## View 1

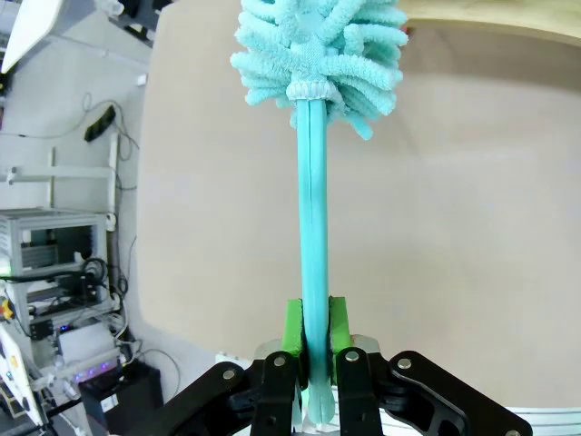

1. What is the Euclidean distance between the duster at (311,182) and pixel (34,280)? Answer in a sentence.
The distance from the duster at (311,182) to pixel (34,280) is 1.677 m.
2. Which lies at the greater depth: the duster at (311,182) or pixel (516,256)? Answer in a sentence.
Checking the duster at (311,182) against pixel (516,256), the farther from the camera turns out to be pixel (516,256).
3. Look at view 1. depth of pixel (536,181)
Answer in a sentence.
Relative to the camera, pixel (536,181) sits at a depth of 0.302 m.
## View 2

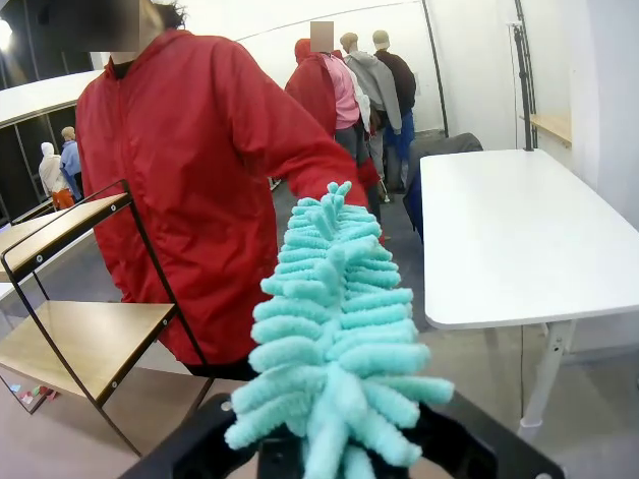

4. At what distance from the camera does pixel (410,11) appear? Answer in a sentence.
The range from the camera to pixel (410,11) is 4.670 m.
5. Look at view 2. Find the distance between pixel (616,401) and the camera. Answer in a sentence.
The estimated depth of pixel (616,401) from the camera is 1.047 m.
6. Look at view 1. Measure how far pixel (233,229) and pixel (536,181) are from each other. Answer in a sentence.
The distance separating pixel (233,229) and pixel (536,181) is roughly 0.398 m.
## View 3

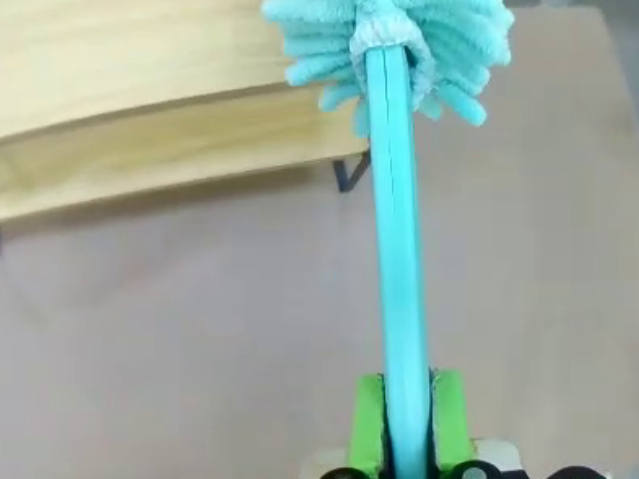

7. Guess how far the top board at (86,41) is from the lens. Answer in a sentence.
The estimated depth of the top board at (86,41) from the camera is 0.286 m.
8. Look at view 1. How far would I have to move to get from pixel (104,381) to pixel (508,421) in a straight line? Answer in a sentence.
A straight line from pixel (104,381) to pixel (508,421) would be 2.046 m long.
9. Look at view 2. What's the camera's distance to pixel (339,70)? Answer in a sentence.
From where the picture was taken, pixel (339,70) is about 2.151 m away.
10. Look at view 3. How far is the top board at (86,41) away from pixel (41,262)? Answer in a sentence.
Taking depth into account, the top board at (86,41) and pixel (41,262) are 0.380 m apart.
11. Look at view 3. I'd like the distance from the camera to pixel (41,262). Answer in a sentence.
The range from the camera to pixel (41,262) is 0.596 m.
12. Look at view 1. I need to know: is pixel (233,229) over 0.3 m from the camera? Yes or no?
yes
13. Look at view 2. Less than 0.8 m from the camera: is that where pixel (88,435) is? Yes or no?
yes
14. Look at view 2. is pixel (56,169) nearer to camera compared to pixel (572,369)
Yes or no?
no
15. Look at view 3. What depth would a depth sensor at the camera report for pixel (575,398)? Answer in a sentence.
From the look of it, pixel (575,398) is 0.636 m from the camera.
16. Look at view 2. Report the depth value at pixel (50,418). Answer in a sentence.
Pixel (50,418) lies at roughly 0.524 m from the camera.
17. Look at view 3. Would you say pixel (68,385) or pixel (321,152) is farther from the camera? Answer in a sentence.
Of pixel (68,385) and pixel (321,152), the one with the larger depth is pixel (68,385).
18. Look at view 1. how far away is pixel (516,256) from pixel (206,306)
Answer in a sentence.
The actual distance between pixel (206,306) and pixel (516,256) is close to 0.437 m.
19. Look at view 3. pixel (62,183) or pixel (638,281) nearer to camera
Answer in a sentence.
Between pixel (62,183) and pixel (638,281), the one that comes first in depth is pixel (62,183).
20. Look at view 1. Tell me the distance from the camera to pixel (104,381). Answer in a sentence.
The camera sees pixel (104,381) at a depth of 1.524 m.
